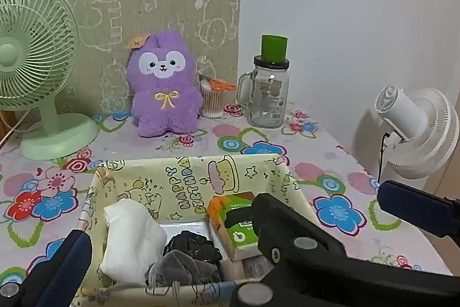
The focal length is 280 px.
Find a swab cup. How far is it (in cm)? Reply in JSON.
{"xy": [213, 100], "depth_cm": 57.3}
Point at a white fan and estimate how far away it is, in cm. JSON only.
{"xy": [416, 131], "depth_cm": 57.9}
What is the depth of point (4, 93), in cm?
35.0
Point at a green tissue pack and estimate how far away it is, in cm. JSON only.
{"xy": [233, 225], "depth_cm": 24.8}
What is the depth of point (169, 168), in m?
0.281
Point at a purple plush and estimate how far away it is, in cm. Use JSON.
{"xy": [163, 87], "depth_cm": 49.9}
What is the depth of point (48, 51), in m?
0.342
